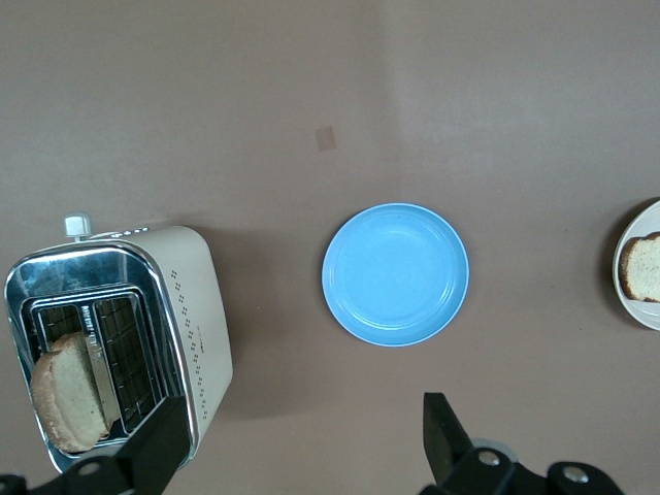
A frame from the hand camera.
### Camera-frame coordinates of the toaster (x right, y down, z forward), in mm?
(-181, 35, 370)

